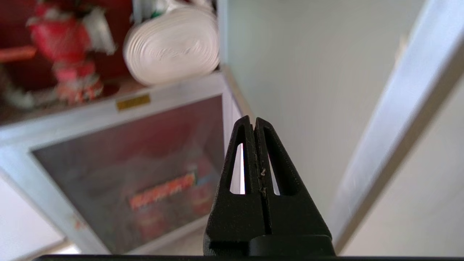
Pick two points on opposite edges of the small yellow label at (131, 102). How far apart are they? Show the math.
Real size ≈ 9.0 cm
Edges: (116, 106), (149, 98)
Apparent size = sqrt((149 - 116)^2 + (106 - 98)^2) = 34 px
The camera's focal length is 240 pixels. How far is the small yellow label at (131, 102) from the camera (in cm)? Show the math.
Distance from the camera = focal length * real size / apparent size = 240 * 9.0 / 34 = 63.5 cm
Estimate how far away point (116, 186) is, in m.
0.807
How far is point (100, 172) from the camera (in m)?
0.740
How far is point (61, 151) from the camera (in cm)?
64.2
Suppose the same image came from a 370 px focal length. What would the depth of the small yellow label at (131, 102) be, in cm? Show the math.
Distance from the camera = focal length * real size / apparent size = 370 * 9.0 / 34 = 97.9 cm
